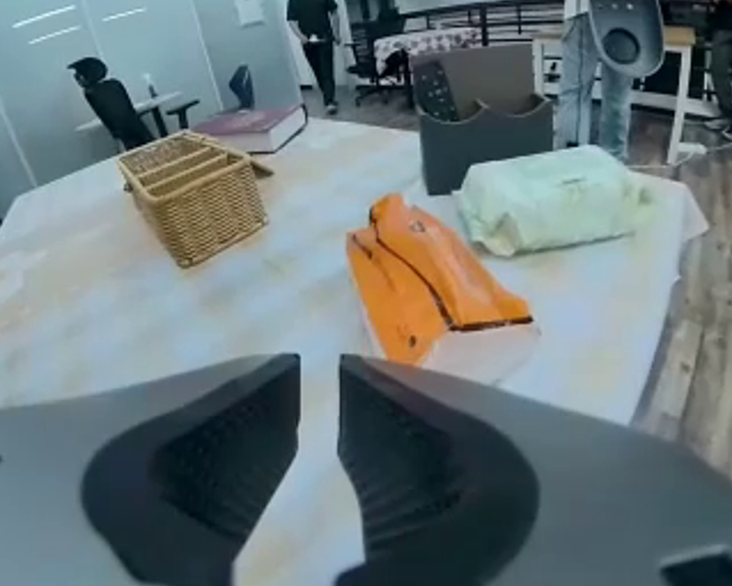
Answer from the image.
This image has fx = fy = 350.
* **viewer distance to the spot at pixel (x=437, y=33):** 249 cm
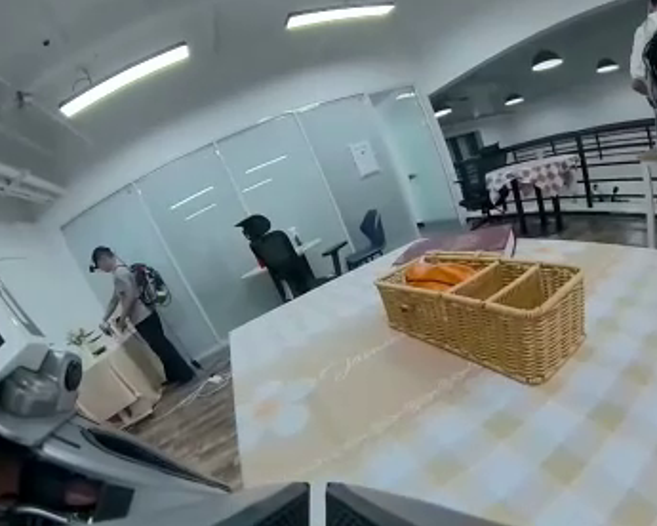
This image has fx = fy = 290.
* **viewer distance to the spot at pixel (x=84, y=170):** 303 cm
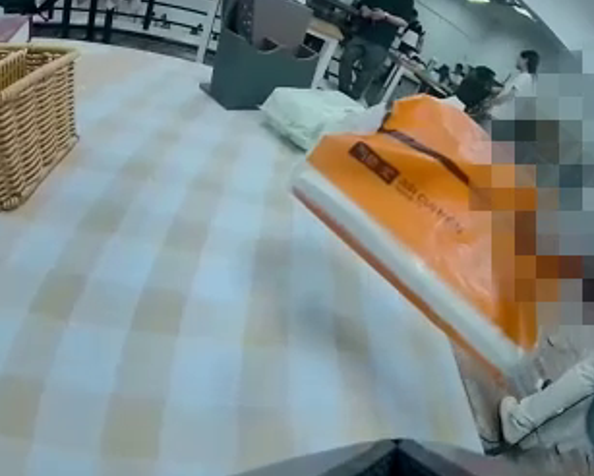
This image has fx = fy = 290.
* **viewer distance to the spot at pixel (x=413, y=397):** 18 cm
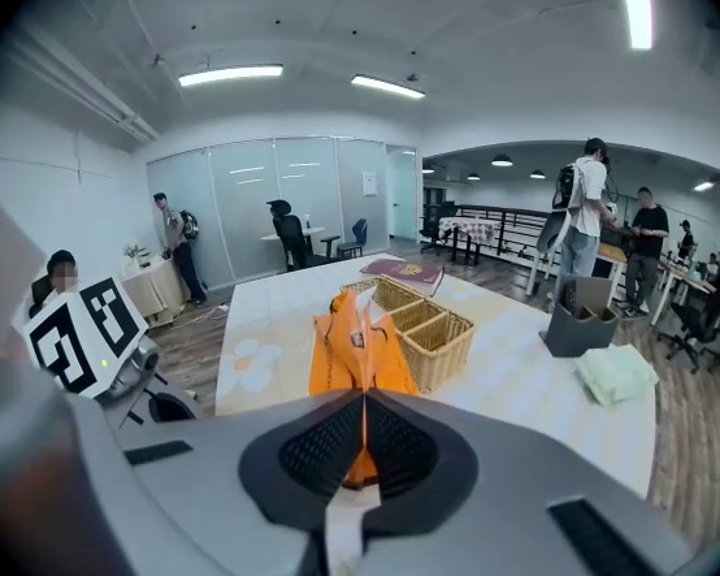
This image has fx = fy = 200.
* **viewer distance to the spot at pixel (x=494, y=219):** 328 cm
